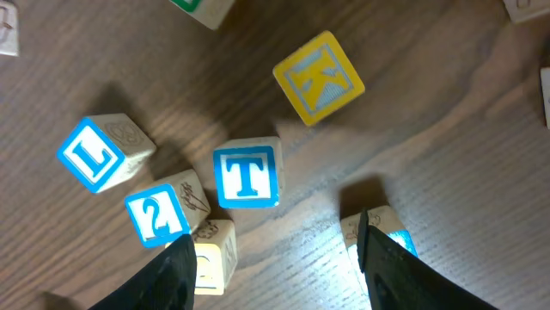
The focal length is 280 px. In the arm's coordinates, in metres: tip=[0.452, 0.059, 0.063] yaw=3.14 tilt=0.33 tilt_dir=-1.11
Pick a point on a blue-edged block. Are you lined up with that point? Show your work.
Blue-edged block: pixel (249, 176)
Going straight down, the gripper lands at: (291, 196)
Error right in the picture ≈ -0.017 m
Error up in the picture ≈ 0.019 m
Picture right, in the arm's axes = (cos(yaw), sin(yaw)) = (cos(3.14), sin(3.14)) = (-1.000, 0.002)
Picture up, in the arm's axes = (-sin(yaw), cos(yaw)) = (-0.002, -1.000)
Move = error right · picture right + error up · picture up = -0.017 · (-1.000, 0.002) + 0.019 · (-0.002, -1.000) = (0.017, -0.019) m
New position = tip + move = (0.452, 0.059) + (0.017, -0.019) = (0.469, 0.040) m
Distance to move = √(0.017² + (-0.019)²) = 0.025 m
Lined up (within 0.02 m)? 0.025 ≥ 0.02, so no
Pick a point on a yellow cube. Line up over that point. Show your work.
Yellow cube: pixel (315, 74)
Going straight down, the gripper lands at: (291, 196)
Error right in the picture ≈ 0.014 m
Error up in the picture ≈ 0.065 m
Picture right, in the arm's axes = (cos(yaw), sin(yaw)) = (cos(3.14), sin(3.14)) = (-1.000, 0.002)
Picture up, in the arm's axes = (-sin(yaw), cos(yaw)) = (-0.002, -1.000)
Move = error right · picture right + error up · picture up = 0.014 · (-1.000, 0.002) + 0.065 · (-0.002, -1.000) = (-0.014, -0.065) m
New position = tip + move = (0.452, 0.059) + (-0.014, -0.065) = (0.438, -0.006) m
Distance to move = √((-0.014)² + (-0.065)²) = 0.066 m
Lined up before moving (within 0.02 m)? 0.066 ≥ 0.02, so no
